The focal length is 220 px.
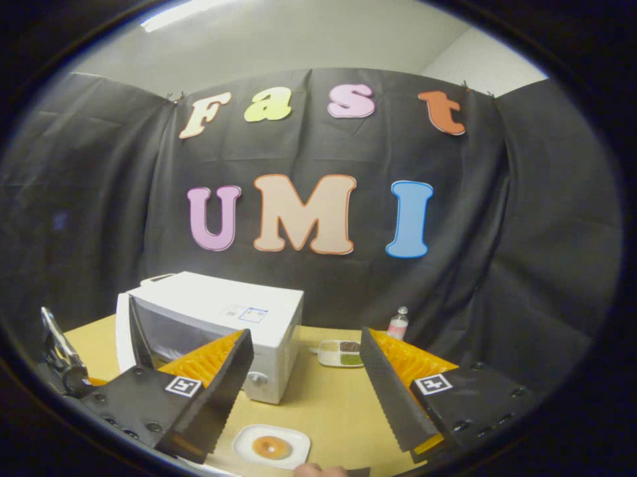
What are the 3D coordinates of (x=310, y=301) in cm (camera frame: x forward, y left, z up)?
(75.8, 2.7, -26.4)

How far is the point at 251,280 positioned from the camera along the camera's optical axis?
2.569 ft

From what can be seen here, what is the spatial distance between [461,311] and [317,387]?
0.65 metres

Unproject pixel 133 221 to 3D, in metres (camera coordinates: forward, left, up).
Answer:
(0.737, 0.894, 0.101)

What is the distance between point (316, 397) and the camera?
38.0 centimetres

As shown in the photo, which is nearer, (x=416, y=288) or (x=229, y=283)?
(x=229, y=283)

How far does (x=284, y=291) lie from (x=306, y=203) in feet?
1.18

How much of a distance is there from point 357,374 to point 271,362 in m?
0.34

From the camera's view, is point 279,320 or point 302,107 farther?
point 302,107

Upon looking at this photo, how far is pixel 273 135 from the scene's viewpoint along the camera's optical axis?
74.0cm

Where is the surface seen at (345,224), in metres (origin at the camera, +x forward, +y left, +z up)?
(0.724, -0.093, 0.056)

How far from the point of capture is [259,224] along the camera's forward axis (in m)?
0.77

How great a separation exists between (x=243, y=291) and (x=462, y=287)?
2.542ft

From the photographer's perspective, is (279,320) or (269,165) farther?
(269,165)

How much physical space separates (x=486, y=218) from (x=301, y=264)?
29.63 inches

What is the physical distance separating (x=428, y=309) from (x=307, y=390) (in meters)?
0.55

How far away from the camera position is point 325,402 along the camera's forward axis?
36.3 cm

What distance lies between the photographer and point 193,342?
46.9cm

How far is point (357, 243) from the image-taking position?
72.3cm

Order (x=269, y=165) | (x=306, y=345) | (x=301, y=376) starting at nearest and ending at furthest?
(x=301, y=376)
(x=306, y=345)
(x=269, y=165)

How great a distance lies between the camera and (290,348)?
1.379 ft

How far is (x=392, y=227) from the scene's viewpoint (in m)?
0.70

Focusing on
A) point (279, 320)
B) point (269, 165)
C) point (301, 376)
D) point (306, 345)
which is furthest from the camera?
point (269, 165)
